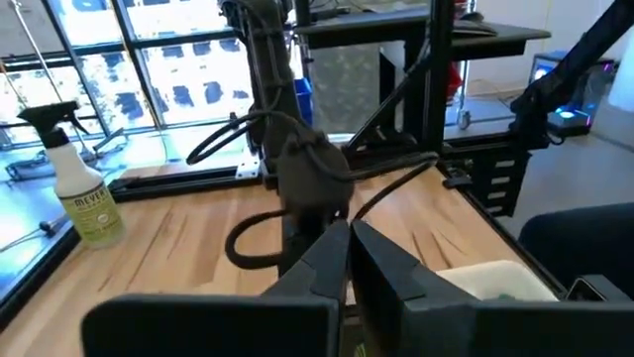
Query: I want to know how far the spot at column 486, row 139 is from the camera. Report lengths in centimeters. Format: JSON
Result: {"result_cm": 79.8}
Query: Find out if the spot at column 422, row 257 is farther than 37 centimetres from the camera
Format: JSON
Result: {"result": true}
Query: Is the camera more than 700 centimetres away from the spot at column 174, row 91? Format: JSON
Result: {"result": false}
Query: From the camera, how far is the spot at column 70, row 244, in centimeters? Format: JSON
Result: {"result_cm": 59.5}
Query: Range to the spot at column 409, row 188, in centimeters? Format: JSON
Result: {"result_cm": 66.9}
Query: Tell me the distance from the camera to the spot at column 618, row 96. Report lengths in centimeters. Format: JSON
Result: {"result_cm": 270.9}
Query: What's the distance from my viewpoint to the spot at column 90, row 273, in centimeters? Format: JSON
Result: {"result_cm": 53.4}
